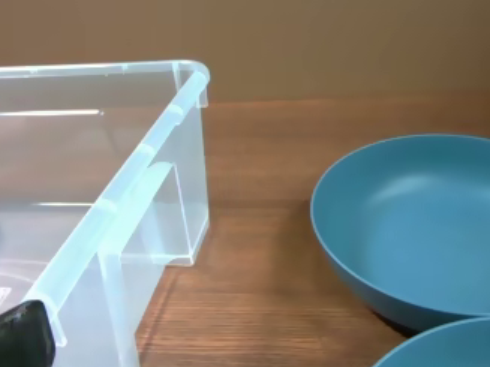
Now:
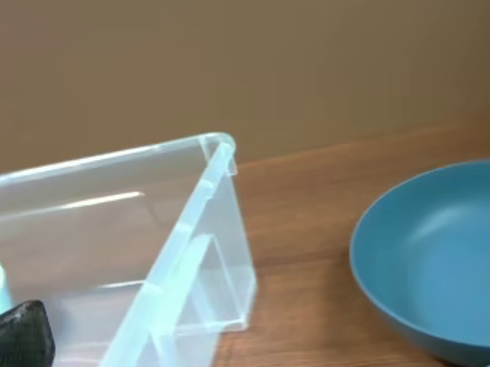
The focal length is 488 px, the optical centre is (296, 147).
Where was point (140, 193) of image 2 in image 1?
[99, 112]
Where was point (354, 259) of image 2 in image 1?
[313, 211]
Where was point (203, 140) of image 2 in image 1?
[176, 65]
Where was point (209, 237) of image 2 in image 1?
[169, 165]
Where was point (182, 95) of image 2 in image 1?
[155, 20]
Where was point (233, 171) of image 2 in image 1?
[203, 103]
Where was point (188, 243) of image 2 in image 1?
[148, 167]
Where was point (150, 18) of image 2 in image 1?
out of view
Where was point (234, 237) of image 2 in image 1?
[194, 171]
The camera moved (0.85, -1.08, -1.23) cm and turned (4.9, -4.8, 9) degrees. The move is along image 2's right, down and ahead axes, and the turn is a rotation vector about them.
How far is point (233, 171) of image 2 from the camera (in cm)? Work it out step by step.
Same point in image 1: (203, 103)
Lens distortion: small
With the camera's turn undone = (203, 103) rotated by (-4.9, 4.8, -9) degrees = (242, 157)
Parallax in y = 157 − 171 = -14 px
Pixels from centre = 157 − 147 = 10 px
Depth = (focal length × move down − pixels from centre × move ahead) ÷ parallax = (488 × (-1.08) − 10 × (-1.23)) ÷ (-14) = (-527.04 − (-12.3)) ÷ (-14) = -514.74 ÷ (-14) = 36.8 cm
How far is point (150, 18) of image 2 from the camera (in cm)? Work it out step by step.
Same point in image 1: out of view, so can't triangulate
Depth by eye ≈ 57.9 cm
